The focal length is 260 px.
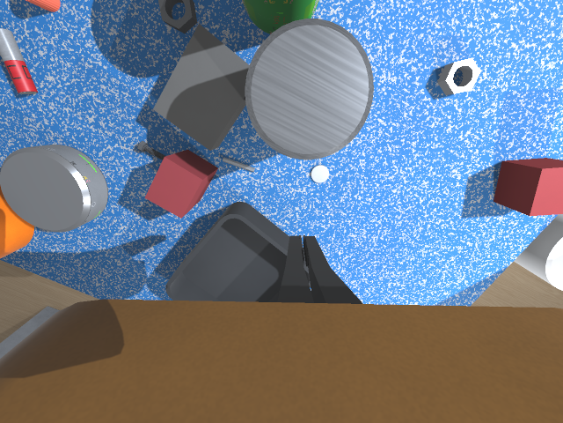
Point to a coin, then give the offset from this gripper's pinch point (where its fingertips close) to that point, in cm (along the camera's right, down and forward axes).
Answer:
(319,174), offset (2.9, -5.4, 12.5)

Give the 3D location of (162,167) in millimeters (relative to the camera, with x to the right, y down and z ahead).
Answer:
(-100, -37, 216)

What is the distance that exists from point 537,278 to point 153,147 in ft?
5.93

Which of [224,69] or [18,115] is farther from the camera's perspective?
[18,115]

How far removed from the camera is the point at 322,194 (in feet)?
0.91

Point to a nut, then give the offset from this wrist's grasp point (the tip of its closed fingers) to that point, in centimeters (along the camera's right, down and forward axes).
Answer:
[467, 77], offset (15.7, -13.6, 8.9)

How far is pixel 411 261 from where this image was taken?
30.4 centimetres

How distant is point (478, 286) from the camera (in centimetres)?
31.5

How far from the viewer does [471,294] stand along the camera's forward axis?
319 millimetres

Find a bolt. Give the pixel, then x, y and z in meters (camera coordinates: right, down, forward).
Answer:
(149, 150), at (-0.132, -0.061, 0.258)

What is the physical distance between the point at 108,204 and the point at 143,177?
5.4 centimetres

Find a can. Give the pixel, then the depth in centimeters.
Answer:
[309, 89], 14.3 centimeters

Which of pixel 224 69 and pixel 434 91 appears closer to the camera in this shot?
pixel 224 69

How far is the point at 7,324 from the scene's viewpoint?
1.45 metres

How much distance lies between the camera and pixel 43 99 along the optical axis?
24.9 centimetres

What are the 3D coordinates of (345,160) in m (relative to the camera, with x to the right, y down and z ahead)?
(0.066, -0.052, 0.265)

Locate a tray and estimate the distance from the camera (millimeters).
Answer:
(234,261), 304 millimeters

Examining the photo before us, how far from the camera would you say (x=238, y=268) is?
1.008 ft

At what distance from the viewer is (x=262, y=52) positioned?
13.8cm

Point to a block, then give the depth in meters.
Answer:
(180, 182), 0.220 meters

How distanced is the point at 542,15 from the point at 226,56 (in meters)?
0.27

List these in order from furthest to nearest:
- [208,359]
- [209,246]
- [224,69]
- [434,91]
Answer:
[209,246], [434,91], [224,69], [208,359]

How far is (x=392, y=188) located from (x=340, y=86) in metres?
0.16
